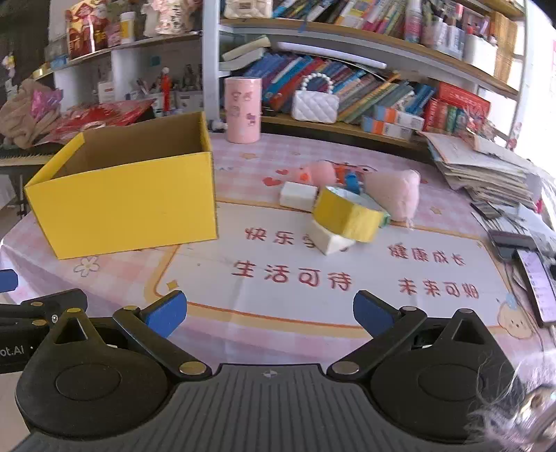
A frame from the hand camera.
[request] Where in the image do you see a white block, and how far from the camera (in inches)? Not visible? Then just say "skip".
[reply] 328,240, 12.0 inches
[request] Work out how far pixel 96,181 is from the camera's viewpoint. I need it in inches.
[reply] The camera sees pixel 96,181 at a depth of 9.0 inches.
